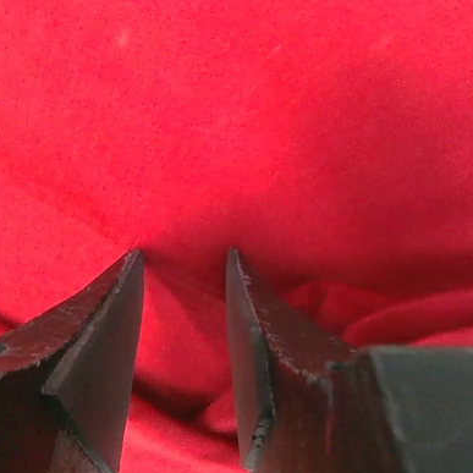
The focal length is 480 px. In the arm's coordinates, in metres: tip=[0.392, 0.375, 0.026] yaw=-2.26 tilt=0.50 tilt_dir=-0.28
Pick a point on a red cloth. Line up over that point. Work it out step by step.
Red cloth: pixel (42, 94)
Where the gripper would land: (184, 260)
Gap right in the picture ≈ -0.041 m
Gap up in the picture ≈ 0.049 m
Picture right, in the arm's axes = (cos(yaw), sin(yaw)) = (cos(-2.26), sin(-2.26)) = (-0.636, -0.772)
Picture up, in the arm's axes = (-sin(yaw), cos(yaw)) = (0.772, -0.636)
Move = gap right * picture right + gap up * picture up = -0.041 * (-0.636, -0.772) + 0.049 * (0.772, -0.636) = (0.064, 0.000) m
Goal = tip + move = (0.392, 0.375) + (0.064, 0.000) = (0.456, 0.375) m
Distance to move = sqrt(0.064^2 + 0.000^2) = 0.064 m
Lined up before the move (within 0.02 m)? 0.064 >= 0.02, so no
